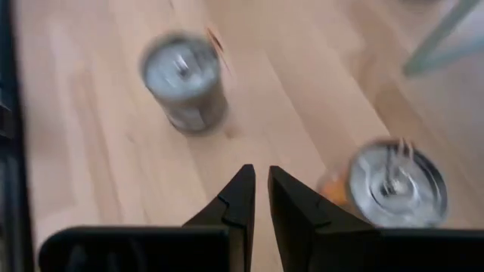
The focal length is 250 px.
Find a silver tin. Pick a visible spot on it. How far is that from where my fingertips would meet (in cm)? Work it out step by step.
Where the fingertips would meet: at (264, 176), depth ~ 10.9 cm
Silver tin: at (180, 69), depth ~ 23.8 cm
Ahead = object depth - fingertip depth = 23.8 - 10.9 = 12.9 cm
Right of the fingertips ~ -6.9 cm
Down from the fingertips ~ -8.2 cm
Distance = sqrt(ahead**2 + right**2 + down**2) = sqrt(12.9**2 + (-6.9)**2 + (-8.2)**2) = 16.8 cm
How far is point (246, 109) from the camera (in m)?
0.317
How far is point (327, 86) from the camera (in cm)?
32.7
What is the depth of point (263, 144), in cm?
30.0
